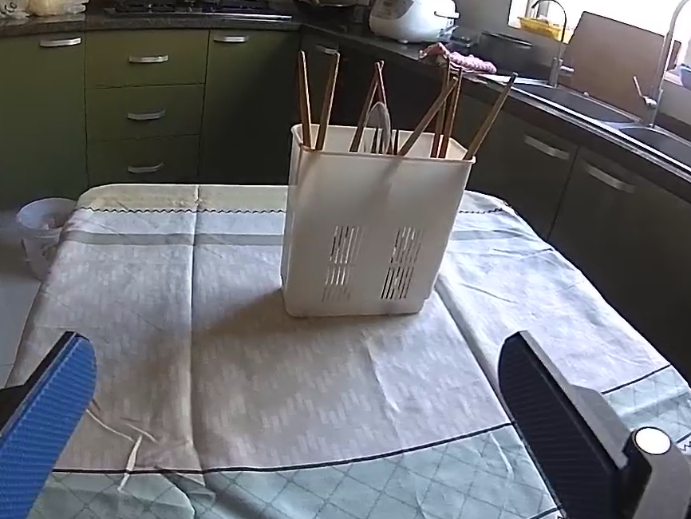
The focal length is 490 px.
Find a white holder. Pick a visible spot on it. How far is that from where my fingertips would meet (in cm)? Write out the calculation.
Where the fingertips would meet: at (295, 330), depth ≈ 13.1 cm
White holder: at (374, 223), depth ≈ 38.8 cm
Forward = object depth - fingertip depth = 38.8 - 13.1 = 25.7 cm
Right of the fingertips ≈ 6.3 cm
Down from the fingertips ≈ -1.8 cm
Distance = √(forward² + right² + down²) = √(25.7² + 6.3² + (-1.8)²) = 26.5 cm
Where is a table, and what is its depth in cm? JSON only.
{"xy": [269, 478], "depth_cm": 27.7}
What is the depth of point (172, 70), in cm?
177.6
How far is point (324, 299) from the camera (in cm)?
42.0
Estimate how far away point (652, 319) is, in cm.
81.4
